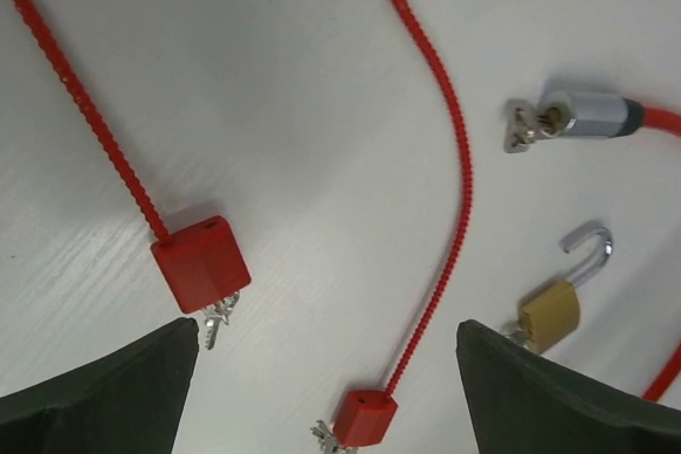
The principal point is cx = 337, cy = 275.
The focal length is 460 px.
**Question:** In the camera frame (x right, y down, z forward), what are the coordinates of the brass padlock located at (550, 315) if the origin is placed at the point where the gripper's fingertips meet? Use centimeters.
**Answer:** (15.2, 1.0, 16.4)

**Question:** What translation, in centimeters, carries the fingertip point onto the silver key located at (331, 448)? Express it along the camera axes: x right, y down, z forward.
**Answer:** (0.1, 9.7, 15.1)

